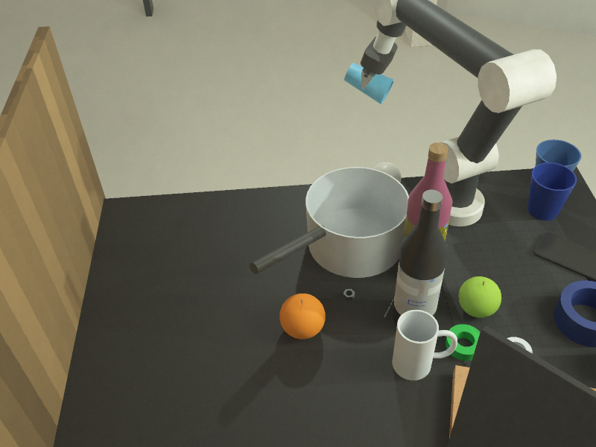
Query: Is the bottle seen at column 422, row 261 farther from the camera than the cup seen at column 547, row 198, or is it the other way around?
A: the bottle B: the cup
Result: B: the cup
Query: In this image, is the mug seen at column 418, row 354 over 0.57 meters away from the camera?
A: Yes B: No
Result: A: Yes
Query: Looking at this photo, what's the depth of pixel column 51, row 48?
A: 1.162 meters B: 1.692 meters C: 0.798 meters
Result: A: 1.162 meters
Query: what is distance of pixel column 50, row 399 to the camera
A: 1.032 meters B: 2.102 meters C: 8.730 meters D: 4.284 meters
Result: A: 1.032 meters
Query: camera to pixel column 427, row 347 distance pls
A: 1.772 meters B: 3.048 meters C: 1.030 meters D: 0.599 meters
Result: C: 1.030 meters
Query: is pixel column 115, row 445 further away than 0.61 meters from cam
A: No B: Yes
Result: B: Yes
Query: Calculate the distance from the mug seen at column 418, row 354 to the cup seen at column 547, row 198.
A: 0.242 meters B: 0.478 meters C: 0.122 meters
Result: B: 0.478 meters
